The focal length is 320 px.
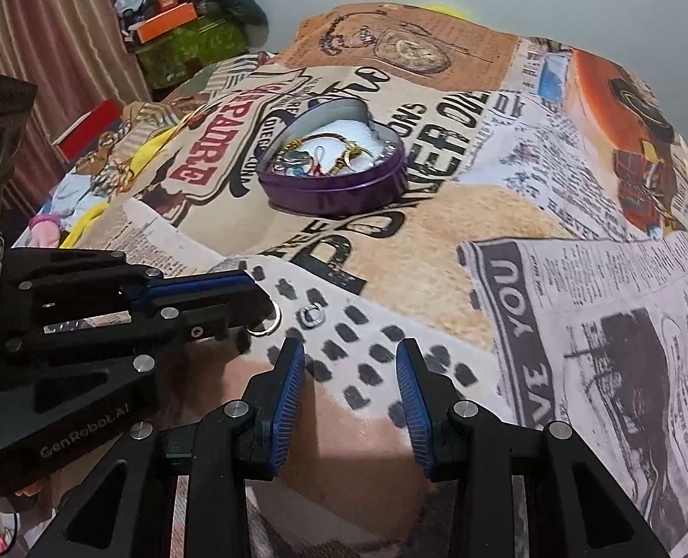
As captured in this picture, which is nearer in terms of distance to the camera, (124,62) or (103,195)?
(103,195)

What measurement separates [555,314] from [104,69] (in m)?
1.973

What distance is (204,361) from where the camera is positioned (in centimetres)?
13.1

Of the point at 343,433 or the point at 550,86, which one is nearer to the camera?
the point at 343,433

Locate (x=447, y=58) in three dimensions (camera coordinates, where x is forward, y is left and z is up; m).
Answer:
(0.431, -0.174, 0.372)

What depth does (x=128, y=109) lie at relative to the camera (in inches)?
29.77

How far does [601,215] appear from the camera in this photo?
184 mm

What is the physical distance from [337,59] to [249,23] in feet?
4.402

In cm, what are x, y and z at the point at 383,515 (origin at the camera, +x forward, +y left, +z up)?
(8.9, -1.3, -8.2)

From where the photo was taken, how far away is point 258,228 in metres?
0.216

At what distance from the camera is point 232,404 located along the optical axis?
0.264 feet

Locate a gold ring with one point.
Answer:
[269,325]

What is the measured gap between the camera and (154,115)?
2.400ft

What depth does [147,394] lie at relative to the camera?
0.078 metres

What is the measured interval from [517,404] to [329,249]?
0.378ft

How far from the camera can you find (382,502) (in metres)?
0.092

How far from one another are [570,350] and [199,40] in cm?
167.9

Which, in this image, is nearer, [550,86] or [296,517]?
[296,517]
